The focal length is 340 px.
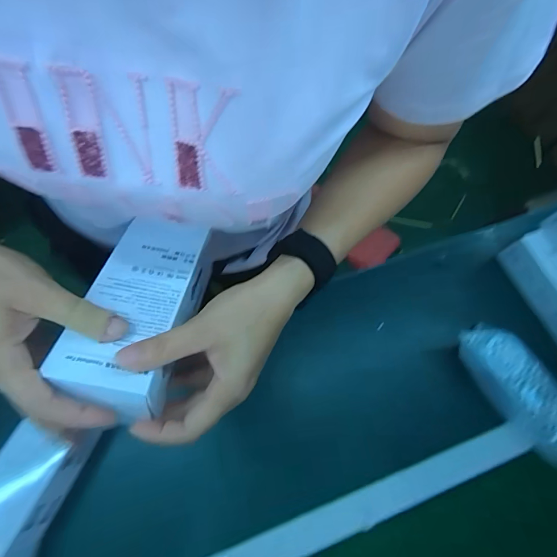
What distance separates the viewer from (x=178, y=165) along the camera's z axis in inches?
7.07

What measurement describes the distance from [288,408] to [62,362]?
1.492 ft

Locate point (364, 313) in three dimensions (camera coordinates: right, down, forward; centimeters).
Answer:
(15.6, 6.3, 62.7)

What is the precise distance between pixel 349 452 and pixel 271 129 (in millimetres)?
532

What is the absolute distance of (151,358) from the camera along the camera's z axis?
224mm

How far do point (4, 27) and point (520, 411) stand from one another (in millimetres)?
628

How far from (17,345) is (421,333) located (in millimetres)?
541

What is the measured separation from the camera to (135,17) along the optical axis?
0.14 meters

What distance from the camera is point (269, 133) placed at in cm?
16.9

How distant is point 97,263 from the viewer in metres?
0.36

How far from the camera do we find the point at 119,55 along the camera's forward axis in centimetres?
14.5

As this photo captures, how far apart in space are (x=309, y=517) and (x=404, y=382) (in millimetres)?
246

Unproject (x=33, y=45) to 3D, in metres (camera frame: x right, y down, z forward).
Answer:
(-0.102, -0.097, 0.139)

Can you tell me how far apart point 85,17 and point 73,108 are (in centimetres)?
4.0

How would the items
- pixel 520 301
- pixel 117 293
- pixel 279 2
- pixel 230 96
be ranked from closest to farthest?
pixel 279 2 → pixel 230 96 → pixel 117 293 → pixel 520 301

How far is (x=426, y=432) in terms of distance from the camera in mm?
532

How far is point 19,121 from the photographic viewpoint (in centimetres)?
15.8

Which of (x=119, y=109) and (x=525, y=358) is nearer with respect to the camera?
(x=119, y=109)

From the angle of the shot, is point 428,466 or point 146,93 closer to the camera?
point 146,93

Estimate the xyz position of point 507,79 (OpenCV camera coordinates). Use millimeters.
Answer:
(155, -135, 229)

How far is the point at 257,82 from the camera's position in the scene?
0.15 meters

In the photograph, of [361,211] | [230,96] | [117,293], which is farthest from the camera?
[361,211]

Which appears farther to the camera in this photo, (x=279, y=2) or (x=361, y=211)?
(x=361, y=211)
